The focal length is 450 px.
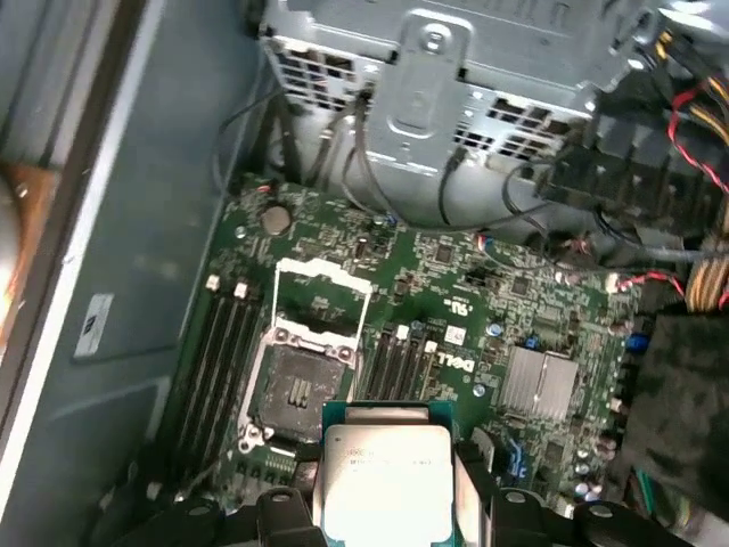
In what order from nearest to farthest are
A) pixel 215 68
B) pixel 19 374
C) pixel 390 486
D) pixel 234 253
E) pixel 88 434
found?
pixel 390 486
pixel 19 374
pixel 88 434
pixel 215 68
pixel 234 253

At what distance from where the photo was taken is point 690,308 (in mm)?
269

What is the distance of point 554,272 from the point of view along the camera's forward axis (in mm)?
322

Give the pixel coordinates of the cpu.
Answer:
(383, 474)

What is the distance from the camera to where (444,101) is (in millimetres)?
248

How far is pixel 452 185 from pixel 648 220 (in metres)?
0.132

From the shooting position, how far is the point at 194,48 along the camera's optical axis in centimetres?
23.7

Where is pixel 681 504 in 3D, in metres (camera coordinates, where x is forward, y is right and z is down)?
(0.270, 0.193, 0.137)

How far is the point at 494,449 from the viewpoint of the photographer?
0.255 m

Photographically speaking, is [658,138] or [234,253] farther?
[234,253]

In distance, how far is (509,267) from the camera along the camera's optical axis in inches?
12.61

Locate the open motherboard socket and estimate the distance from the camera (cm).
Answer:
(297, 389), 31.9 cm

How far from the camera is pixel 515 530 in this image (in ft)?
0.313

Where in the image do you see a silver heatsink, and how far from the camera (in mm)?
(541, 383), 309 mm

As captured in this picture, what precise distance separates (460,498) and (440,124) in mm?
188

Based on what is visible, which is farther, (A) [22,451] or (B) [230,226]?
(B) [230,226]

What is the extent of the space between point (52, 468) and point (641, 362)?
34.2 centimetres

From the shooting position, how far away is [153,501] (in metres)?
0.309

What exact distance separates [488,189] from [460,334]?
0.366ft

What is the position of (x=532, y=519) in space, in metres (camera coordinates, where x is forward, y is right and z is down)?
(0.099, 0.038, 0.053)
